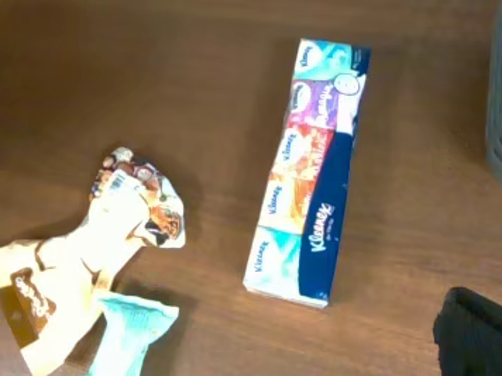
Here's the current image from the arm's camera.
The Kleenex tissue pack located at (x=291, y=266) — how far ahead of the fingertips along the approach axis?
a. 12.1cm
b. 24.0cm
b
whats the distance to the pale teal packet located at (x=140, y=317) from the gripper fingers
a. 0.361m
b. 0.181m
a
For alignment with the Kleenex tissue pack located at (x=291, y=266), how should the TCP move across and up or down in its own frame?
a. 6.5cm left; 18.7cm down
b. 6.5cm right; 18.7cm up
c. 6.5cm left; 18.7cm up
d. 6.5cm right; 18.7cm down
d
